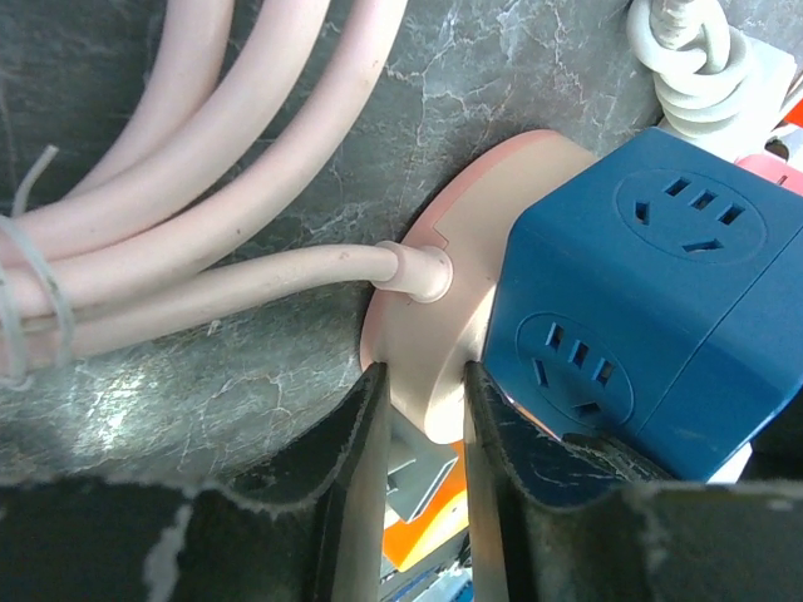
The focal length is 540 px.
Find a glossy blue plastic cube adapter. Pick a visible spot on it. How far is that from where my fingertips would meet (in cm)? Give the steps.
Where the fingertips would meet: pixel (424, 370), depth ≈ 14.9 cm
Glossy blue plastic cube adapter: pixel (686, 276), depth ≈ 10.2 cm
Forward = object depth − fingertip depth = 10.2 − 14.9 = -4.7 cm
Right of the fingertips ≈ 5.0 cm
Down from the fingertips ≈ -2.4 cm
Straight-line distance = √(forward² + right² + down²) = √((-4.7)² + 5.0² + (-2.4)²) = 7.3 cm
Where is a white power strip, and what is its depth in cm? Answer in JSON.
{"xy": [738, 141], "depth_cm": 22.3}
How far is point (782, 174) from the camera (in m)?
0.233
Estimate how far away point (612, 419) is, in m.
0.120
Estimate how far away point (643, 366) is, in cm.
10.5
